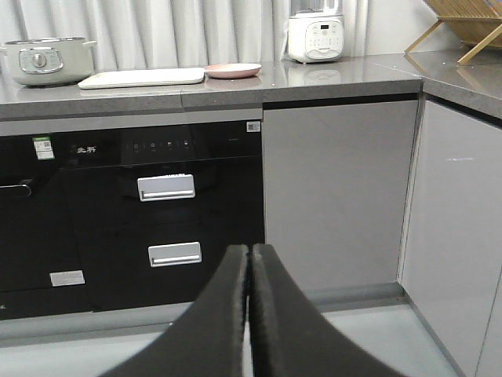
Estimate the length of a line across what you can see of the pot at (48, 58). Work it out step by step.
Physical size ≈ 13.4 cm
Edge pixels: (47, 39), (51, 84)
Apparent size = √((51 - 47)² + (84 - 39)²) = 45 px
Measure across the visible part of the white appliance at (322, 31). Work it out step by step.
Physical size ≈ 19.7 cm
Edge pixels: (289, 31), (343, 31)
Apparent size = 343 - 289 = 54 px
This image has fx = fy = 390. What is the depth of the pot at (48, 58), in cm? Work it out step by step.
Depth = focal length × physical size / apparent size = 390 × 13.4 / 45 = 116.1 cm
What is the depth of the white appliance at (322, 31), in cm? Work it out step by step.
Depth = focal length × physical size / apparent size = 390 × 19.7 / 54 = 142.3 cm
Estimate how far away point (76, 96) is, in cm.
106.8
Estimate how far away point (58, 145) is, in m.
1.09
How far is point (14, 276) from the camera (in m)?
1.23
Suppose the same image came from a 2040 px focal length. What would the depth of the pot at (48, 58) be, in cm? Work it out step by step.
Depth = focal length × physical size / apparent size = 2040 × 13.4 / 45 = 607.5 cm
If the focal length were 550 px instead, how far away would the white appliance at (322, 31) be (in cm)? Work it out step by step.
Depth = focal length × physical size / apparent size = 550 × 19.7 / 54 = 200.6 cm
